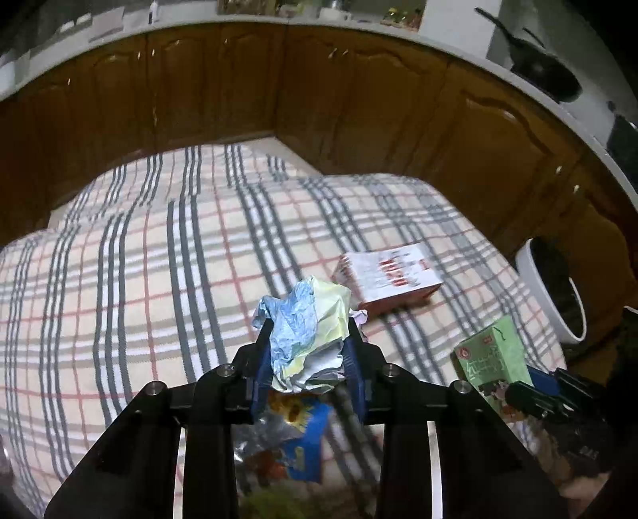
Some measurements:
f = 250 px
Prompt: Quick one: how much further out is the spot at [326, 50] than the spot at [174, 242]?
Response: 55.5 cm

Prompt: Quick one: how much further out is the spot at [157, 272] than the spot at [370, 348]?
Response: 9.2 cm

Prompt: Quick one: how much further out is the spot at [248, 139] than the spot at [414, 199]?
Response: 99.9 cm

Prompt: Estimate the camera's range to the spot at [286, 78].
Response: 103.2 cm

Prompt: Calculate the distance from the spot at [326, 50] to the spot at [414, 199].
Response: 93.1 cm

